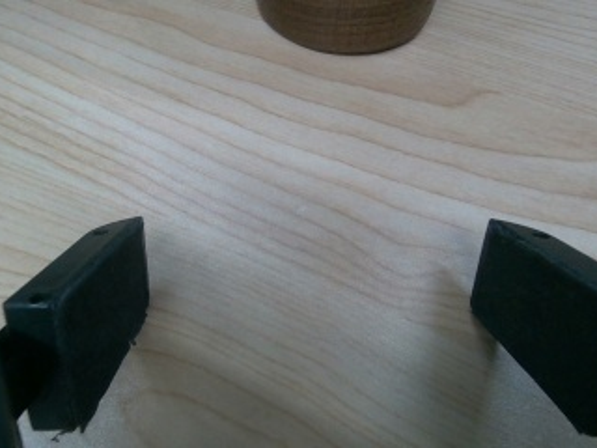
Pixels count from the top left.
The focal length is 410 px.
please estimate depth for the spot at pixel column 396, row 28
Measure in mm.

Close to 137 millimetres.

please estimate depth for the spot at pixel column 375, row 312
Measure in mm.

Close to 102 millimetres.

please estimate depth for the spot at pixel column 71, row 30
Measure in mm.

Close to 144 millimetres.

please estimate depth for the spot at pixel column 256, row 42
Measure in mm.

Close to 145 millimetres.

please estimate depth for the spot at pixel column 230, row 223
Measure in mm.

Close to 111 millimetres.

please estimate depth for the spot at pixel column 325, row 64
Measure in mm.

Close to 141 millimetres.

